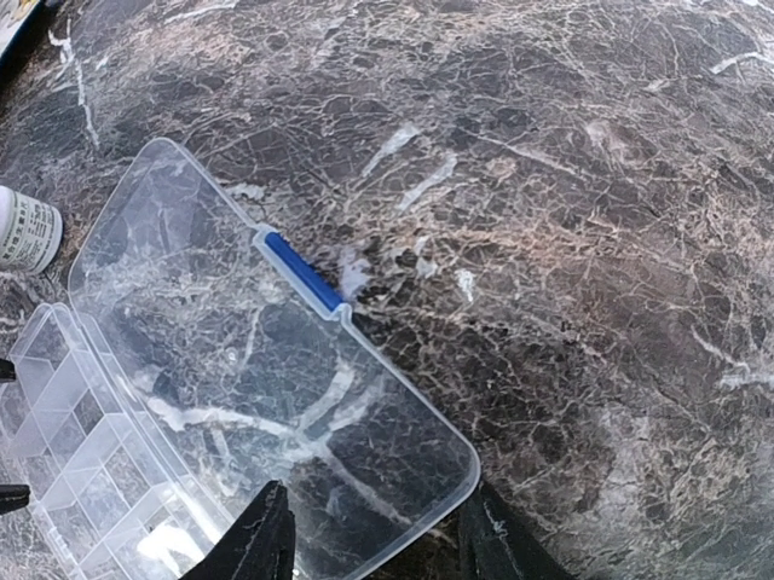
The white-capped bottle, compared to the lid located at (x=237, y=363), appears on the left side in the image.
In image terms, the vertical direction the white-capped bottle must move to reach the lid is down.
